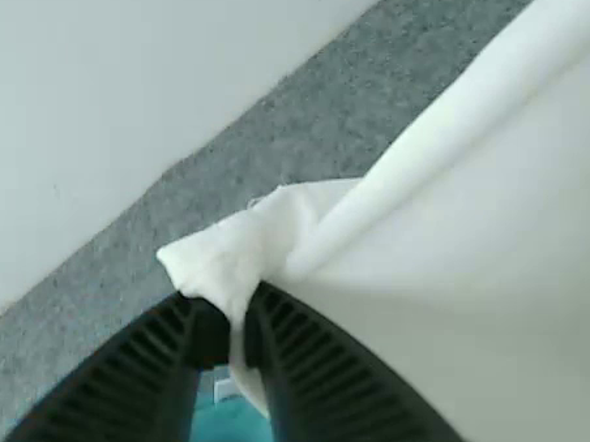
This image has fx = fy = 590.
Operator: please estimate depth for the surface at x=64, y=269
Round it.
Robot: That's 46 centimeters.
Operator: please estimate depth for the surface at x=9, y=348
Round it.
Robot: That's 45 centimeters.
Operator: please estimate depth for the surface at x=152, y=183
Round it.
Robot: That's 46 centimeters.
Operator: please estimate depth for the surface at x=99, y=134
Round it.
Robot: That's 42 centimeters.
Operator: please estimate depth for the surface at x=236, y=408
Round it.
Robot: That's 29 centimeters.
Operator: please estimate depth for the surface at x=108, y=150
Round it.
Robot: That's 43 centimeters.
